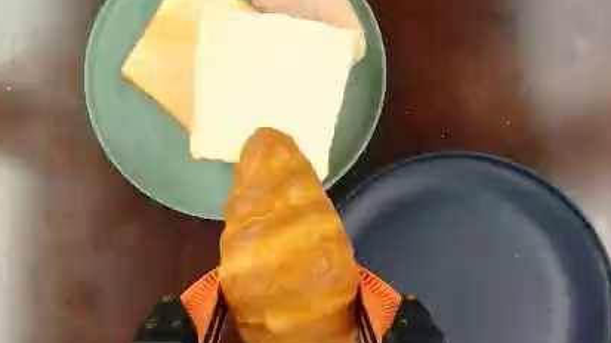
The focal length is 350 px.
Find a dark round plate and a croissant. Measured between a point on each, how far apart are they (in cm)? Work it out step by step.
Dark round plate: pixel (463, 231), depth ≈ 30.1 cm
Croissant: pixel (286, 253), depth ≈ 14.9 cm
Difference across the image ≈ 15.1 cm
Depth difference = 30.1 − 14.9 = 15.2 cm
Straight-line distance = √(difference across the image² + depth difference²) = √(15.1² + 15.2²) = 21.4 cm
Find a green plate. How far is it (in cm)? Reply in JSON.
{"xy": [142, 139], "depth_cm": 30.8}
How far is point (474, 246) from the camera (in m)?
0.300
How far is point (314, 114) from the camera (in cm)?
26.5
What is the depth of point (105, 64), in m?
0.306
